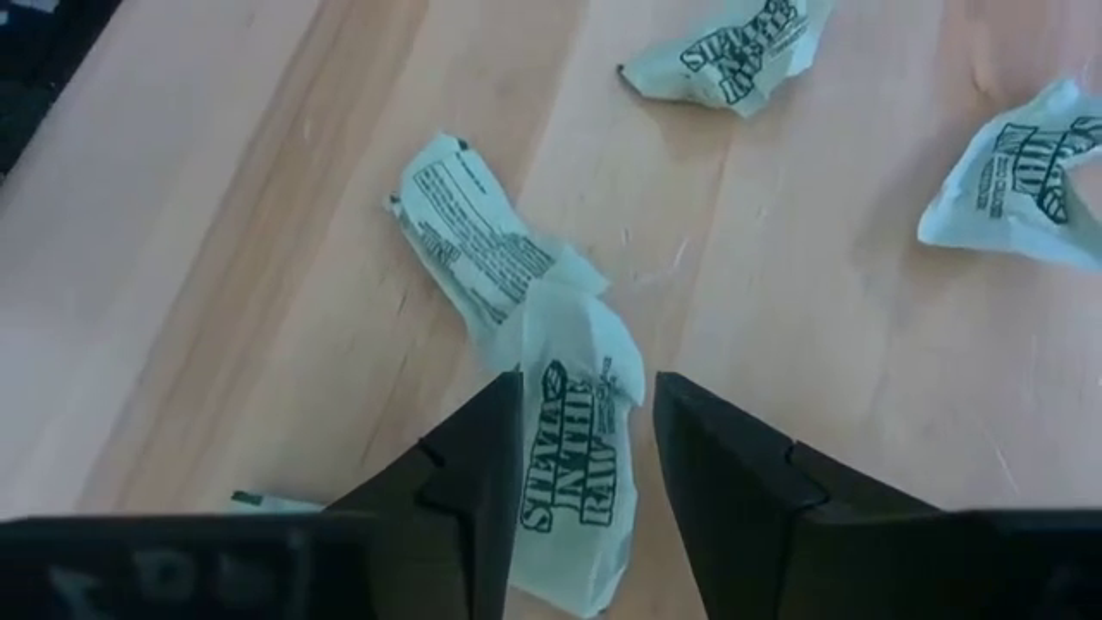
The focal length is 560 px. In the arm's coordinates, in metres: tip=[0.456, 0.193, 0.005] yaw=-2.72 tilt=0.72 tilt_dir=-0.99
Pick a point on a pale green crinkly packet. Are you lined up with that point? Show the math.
Pale green crinkly packet: at (572, 452)
Spot straight below the gripper: (603, 402)
Error right in the image ≈ -0.006 m
Error up in the image ≈ -0.009 m
Image right, in the arm's axes = (cos(yaw), sin(yaw)) = (cos(-2.72), sin(-2.72)) = (-0.912, -0.409)
Image up, in the arm's axes = (-sin(yaw), cos(yaw)) = (0.409, -0.912)
Move = error right × image right + error up × image up = -0.006 × (-0.912, -0.409) + (-0.009) × (0.409, -0.912) = (0.002, 0.011) m
Target = tip + move = (0.456, 0.193) + (0.002, 0.011) = (0.458, 0.204) m
Length of the move = √(0.002² + 0.011²) = 0.011 m
Lined up (within 0.02 m)? 0.011 < 0.02, so yes
